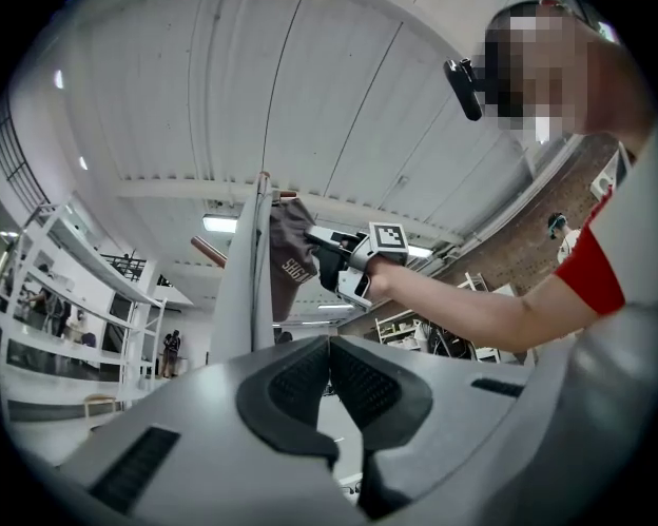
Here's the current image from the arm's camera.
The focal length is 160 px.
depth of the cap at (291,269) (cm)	27.1
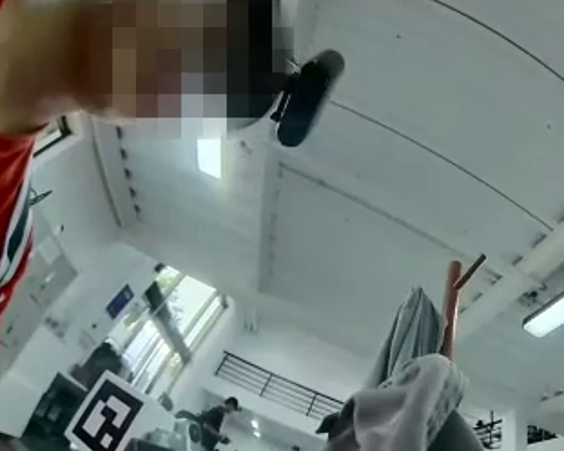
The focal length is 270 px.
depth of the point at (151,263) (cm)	459.5
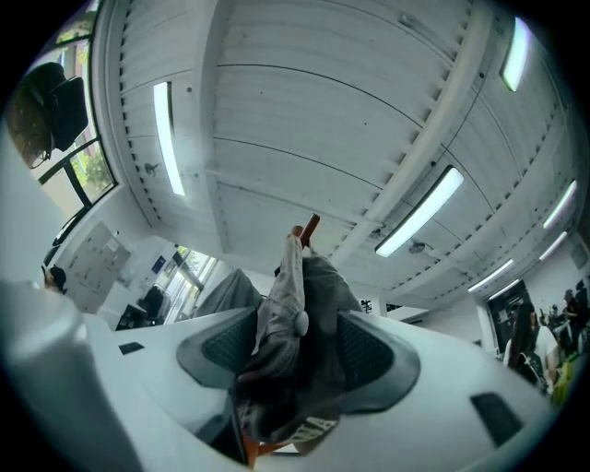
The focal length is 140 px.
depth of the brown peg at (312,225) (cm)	17.4
